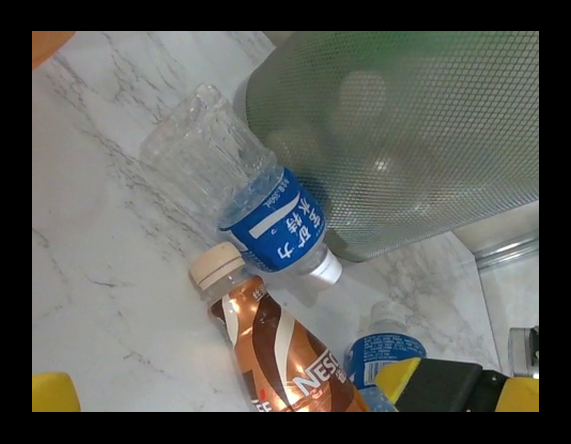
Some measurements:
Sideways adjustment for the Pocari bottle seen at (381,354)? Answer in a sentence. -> In the left-right direction, the Pocari bottle seen at (381,354) is displaced from the claw by 2.8in right.
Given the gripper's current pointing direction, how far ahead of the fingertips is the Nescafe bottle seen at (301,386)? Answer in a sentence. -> Projected onto the approach axis, the distance from the fingertips to the Nescafe bottle seen at (301,386) comes to 4.0in.
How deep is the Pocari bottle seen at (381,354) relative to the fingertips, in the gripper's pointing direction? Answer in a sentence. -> Along the tool axis, the Pocari bottle seen at (381,354) sits beyond the tool tip by 7.1in.
